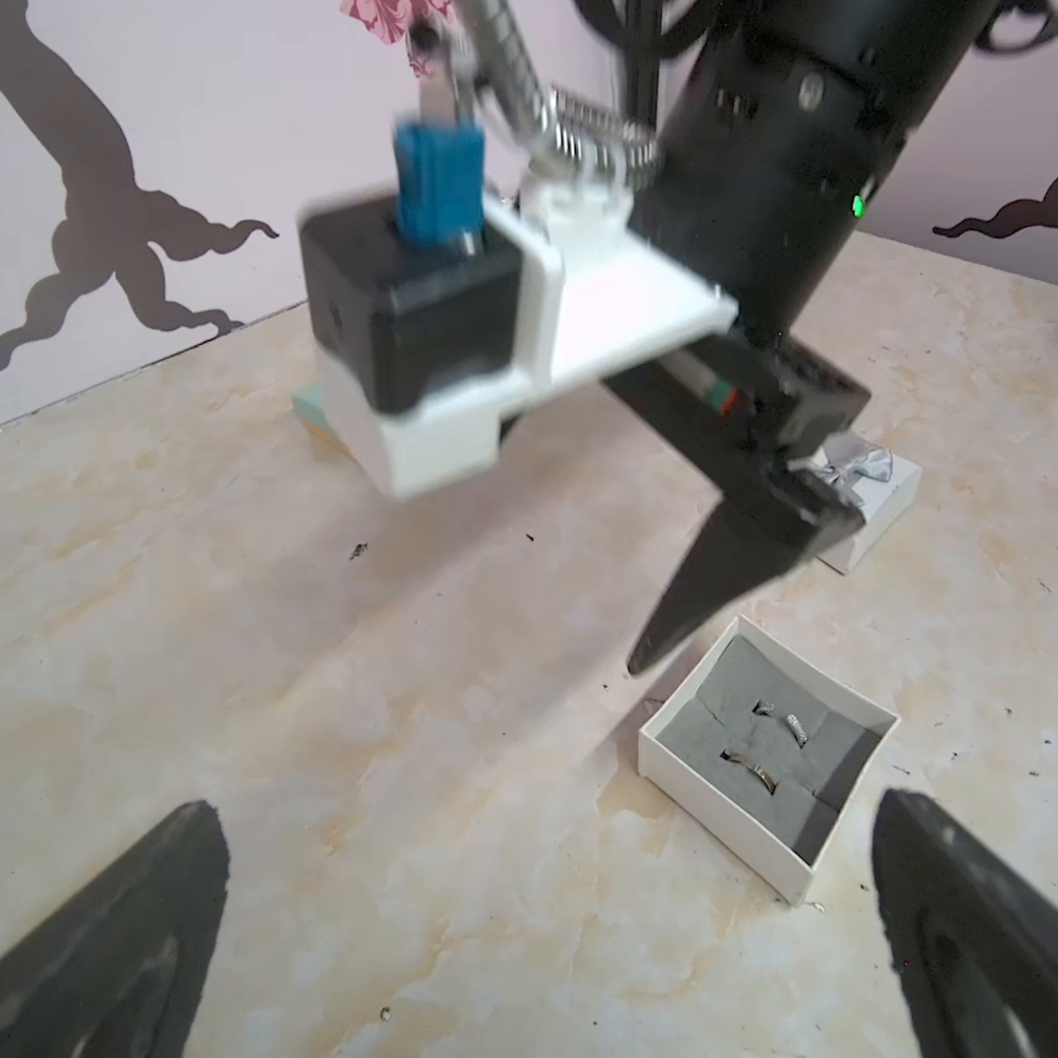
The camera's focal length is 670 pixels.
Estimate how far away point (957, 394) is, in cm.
46.6
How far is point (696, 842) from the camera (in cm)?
26.2
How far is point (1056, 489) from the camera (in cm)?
39.3
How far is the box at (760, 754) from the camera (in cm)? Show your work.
True span ≈ 7.7 cm
Edges: (711, 832), (816, 668)
Span in pixels = √((816 - 711)² + (832 - 668)²) = 195 px
Depth = focal length · true span / span in pixels = 670 · 7.7 / 195 = 26.5 cm
